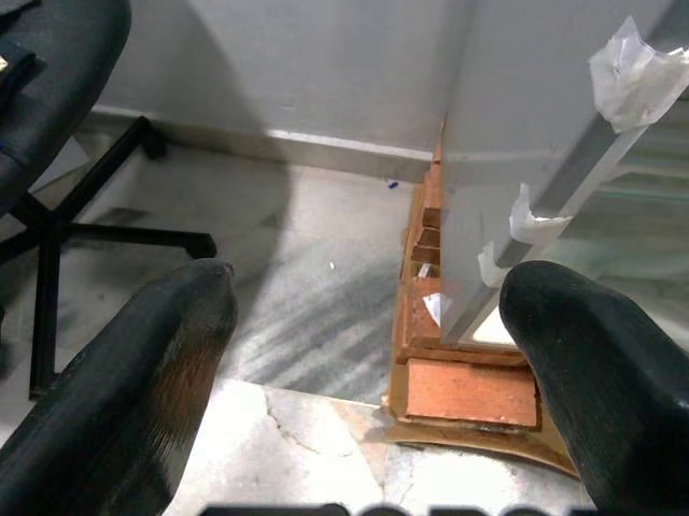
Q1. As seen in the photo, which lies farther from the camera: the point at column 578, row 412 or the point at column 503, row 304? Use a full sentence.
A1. Of the two, the point at column 578, row 412 and the point at column 503, row 304, the farther is the point at column 503, row 304.

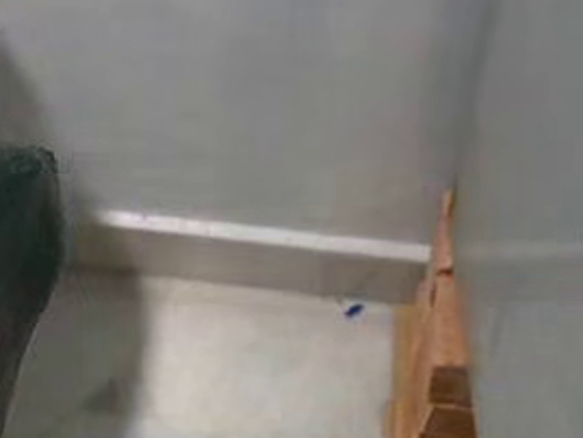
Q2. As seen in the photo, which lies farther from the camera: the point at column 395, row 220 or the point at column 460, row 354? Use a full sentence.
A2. Of the two, the point at column 395, row 220 and the point at column 460, row 354, the farther is the point at column 395, row 220.

